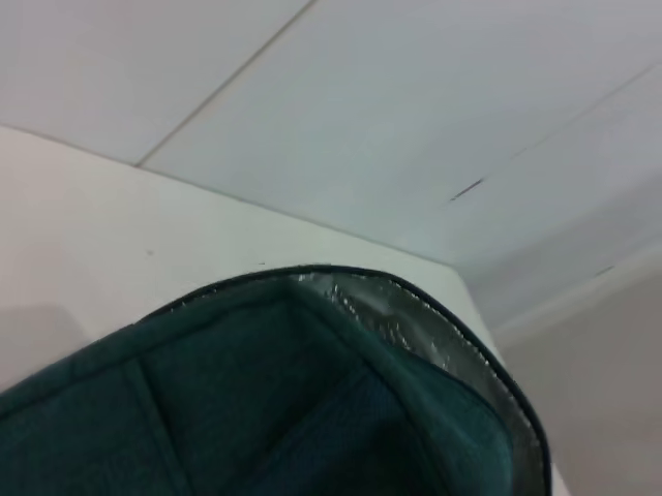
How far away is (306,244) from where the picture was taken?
0.628m

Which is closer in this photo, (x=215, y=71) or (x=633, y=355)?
(x=215, y=71)

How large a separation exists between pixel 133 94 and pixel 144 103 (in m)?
0.012

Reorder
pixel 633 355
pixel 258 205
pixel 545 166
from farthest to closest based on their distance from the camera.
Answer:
pixel 633 355 → pixel 545 166 → pixel 258 205

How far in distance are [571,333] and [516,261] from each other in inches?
23.86

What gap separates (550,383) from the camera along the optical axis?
1548 millimetres

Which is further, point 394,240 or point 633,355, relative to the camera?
point 633,355

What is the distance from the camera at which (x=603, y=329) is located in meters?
1.484

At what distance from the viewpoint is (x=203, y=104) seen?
44.8 centimetres

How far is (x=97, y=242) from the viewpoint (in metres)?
0.403

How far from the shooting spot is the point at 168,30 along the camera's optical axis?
1.246 ft

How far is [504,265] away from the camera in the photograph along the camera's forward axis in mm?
1009

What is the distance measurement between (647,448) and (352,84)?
1317mm

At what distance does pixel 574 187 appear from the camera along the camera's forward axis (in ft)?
2.671

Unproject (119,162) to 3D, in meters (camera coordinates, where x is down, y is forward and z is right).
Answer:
(-0.065, 0.466, -0.151)

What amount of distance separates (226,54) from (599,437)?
1406 millimetres

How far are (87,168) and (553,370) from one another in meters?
1.370

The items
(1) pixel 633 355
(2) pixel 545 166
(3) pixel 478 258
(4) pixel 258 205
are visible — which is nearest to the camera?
(4) pixel 258 205

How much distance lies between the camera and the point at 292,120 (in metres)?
0.498

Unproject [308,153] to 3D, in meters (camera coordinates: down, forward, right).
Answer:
(-0.085, 0.547, -0.014)

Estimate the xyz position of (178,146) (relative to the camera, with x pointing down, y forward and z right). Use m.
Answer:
(-0.079, 0.477, -0.110)

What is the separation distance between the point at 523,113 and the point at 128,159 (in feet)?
1.205

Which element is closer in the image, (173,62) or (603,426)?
(173,62)
